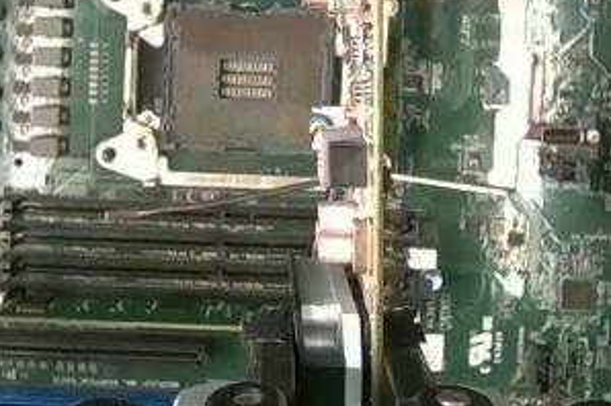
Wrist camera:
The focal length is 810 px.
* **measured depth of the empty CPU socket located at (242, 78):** 28 cm
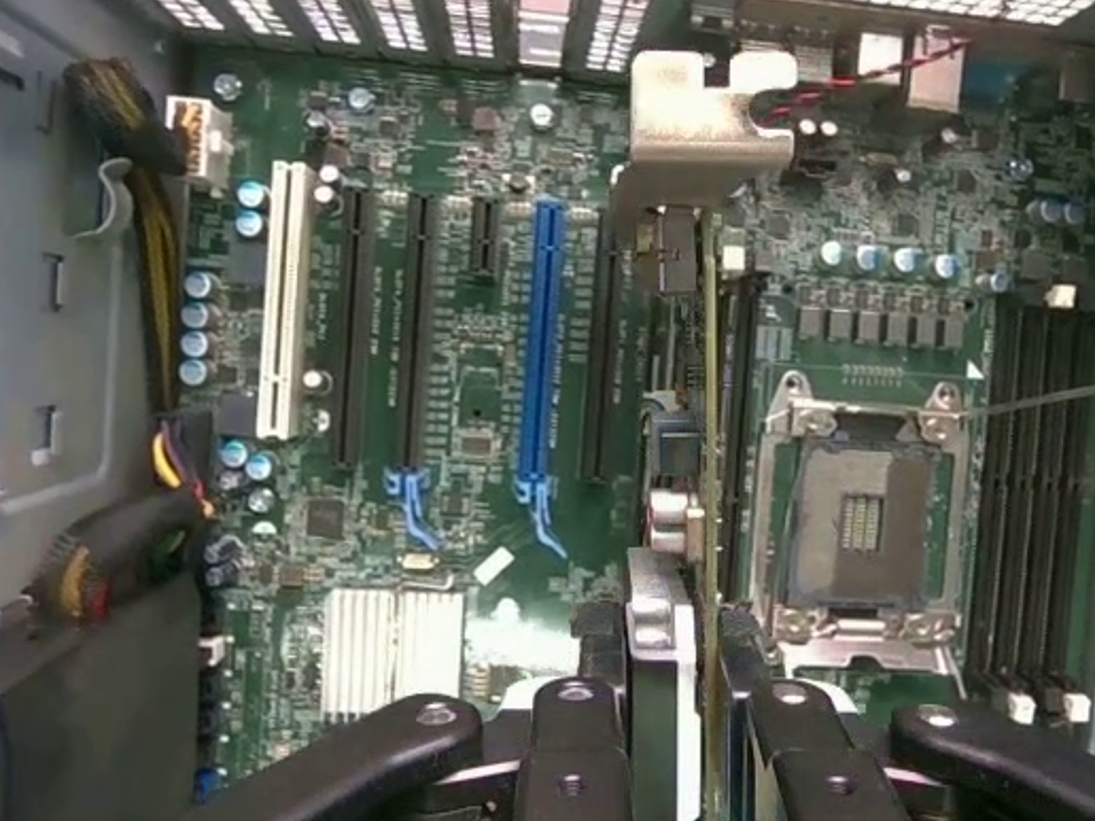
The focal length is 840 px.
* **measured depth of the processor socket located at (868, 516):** 29 cm
